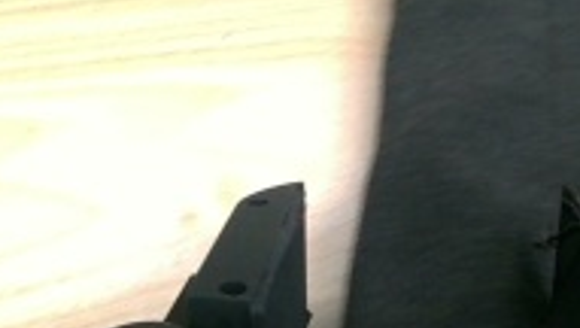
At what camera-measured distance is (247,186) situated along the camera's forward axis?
12.4 centimetres

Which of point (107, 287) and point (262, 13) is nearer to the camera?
point (107, 287)

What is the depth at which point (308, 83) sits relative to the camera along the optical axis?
0.136 meters

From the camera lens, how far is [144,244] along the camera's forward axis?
0.387 ft

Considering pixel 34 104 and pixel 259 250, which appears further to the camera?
pixel 34 104

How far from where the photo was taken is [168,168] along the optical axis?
0.126m

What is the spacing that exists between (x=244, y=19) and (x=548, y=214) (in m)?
0.076

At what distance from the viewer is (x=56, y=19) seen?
147mm

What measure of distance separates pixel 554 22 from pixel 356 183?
0.062 m

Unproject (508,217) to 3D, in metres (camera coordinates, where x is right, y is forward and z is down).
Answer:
(0.040, 0.117, 0.010)

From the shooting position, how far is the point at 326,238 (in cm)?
11.7

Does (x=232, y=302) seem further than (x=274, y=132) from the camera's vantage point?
No

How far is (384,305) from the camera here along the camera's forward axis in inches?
4.31

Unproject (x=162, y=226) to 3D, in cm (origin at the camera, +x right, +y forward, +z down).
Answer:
(-2.2, 12.0, 1.1)

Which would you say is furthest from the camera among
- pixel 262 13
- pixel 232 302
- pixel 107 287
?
pixel 262 13

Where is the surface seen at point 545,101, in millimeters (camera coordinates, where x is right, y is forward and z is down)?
(53, 131, -13)

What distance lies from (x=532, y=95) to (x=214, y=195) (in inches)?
2.65

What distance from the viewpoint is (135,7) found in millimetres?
149

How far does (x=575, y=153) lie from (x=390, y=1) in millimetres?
53

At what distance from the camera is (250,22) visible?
0.145m

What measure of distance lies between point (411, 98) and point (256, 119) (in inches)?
1.22

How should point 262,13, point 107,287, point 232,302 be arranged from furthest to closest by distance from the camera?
point 262,13 → point 107,287 → point 232,302

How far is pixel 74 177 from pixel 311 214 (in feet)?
0.143
